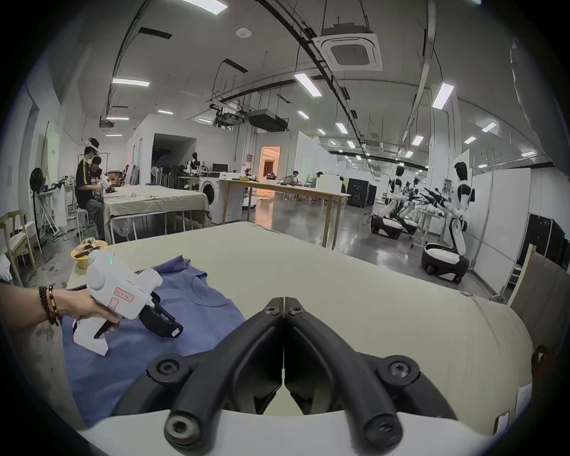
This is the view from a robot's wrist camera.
does the camera sit more than 0.8 m from the surface at [175, 196]
(Y/N) -> Y
Which would the camera see as farther away: the surface at [360, 222] or the surface at [202, 194]? -> surface at [360, 222]
Give me the direct distance from the surface at [281, 258] to the surface at [175, 196]. I need it in metres. -> 1.44
Camera distance of the surface at [332, 102]? I need it in metres. -> 5.81
Depth comparison between the surface at [142, 175] and the surface at [207, 145]: which is farther? -> surface at [207, 145]
How far back from the lens is the surface at [281, 258]? I need it in metres. -> 0.75
